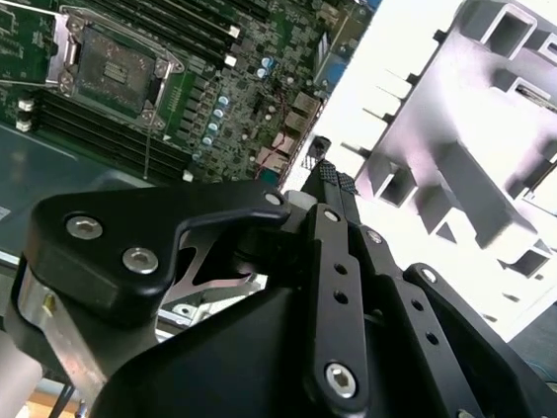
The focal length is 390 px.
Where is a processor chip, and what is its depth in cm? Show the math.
Location: (115, 75)
Edge pixels: (80, 60), (149, 86)
Size in the image = √((149 - 80)² + (86 - 60)²) = 74 px
Actual size ≈ 5.9 cm
Distance from the camera = focal length · actual size / size in the image = 390 · 5.9 / 74 = 31.1 cm
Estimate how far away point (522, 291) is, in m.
0.469
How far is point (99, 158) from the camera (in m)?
0.371
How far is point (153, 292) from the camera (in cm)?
6.9
